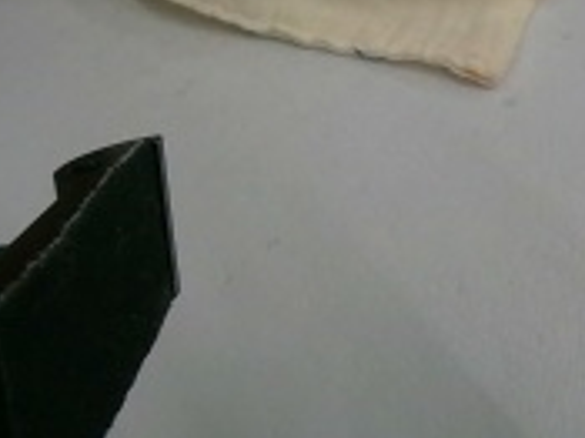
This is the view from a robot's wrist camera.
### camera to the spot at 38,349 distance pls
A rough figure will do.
about 7 centimeters

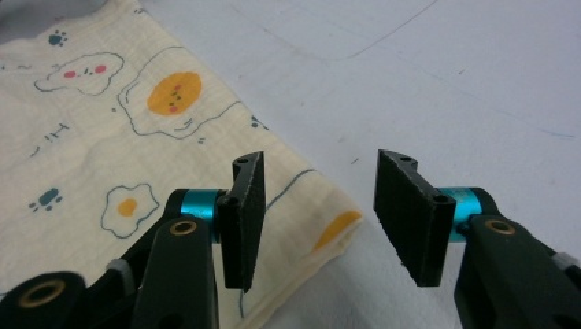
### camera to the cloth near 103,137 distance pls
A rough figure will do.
about 19 centimeters

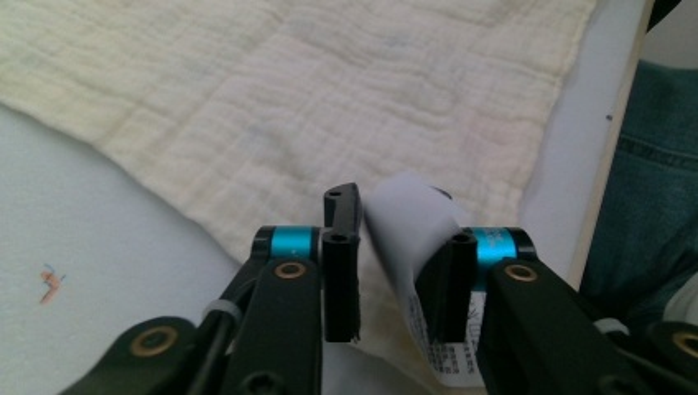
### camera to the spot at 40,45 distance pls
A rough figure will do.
about 17 centimeters

